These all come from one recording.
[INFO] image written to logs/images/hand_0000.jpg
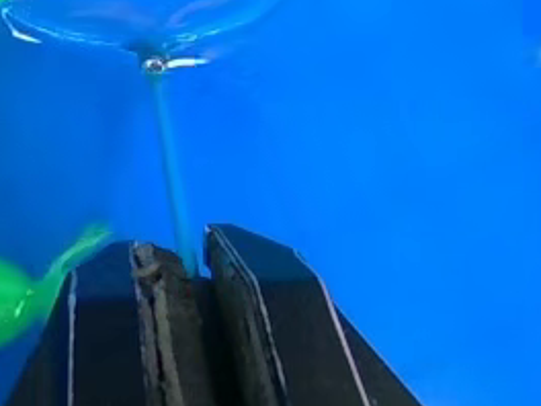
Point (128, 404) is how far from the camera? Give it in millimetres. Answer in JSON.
{"answer_mm": 62}

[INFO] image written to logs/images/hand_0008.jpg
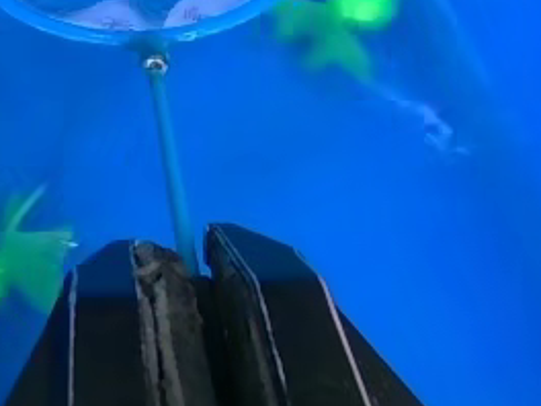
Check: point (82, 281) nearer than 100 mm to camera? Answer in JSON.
{"answer": true}

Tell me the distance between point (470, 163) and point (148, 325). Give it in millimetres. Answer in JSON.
{"answer_mm": 176}

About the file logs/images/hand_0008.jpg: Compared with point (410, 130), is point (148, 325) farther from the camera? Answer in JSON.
{"answer": false}

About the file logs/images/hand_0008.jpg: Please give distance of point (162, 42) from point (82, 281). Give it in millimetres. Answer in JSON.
{"answer_mm": 104}

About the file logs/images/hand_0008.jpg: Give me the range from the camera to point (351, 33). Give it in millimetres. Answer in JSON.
{"answer_mm": 233}

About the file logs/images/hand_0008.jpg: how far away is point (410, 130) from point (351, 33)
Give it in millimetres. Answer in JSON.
{"answer_mm": 32}

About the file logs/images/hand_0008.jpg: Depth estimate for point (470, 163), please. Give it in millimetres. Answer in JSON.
{"answer_mm": 233}

